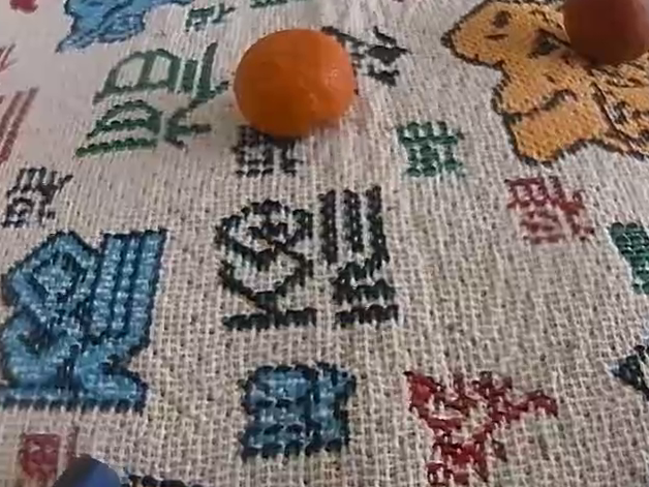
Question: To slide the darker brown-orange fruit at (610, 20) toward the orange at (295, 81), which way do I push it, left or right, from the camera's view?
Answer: left

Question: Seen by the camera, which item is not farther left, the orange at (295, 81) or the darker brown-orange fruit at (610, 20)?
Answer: the darker brown-orange fruit

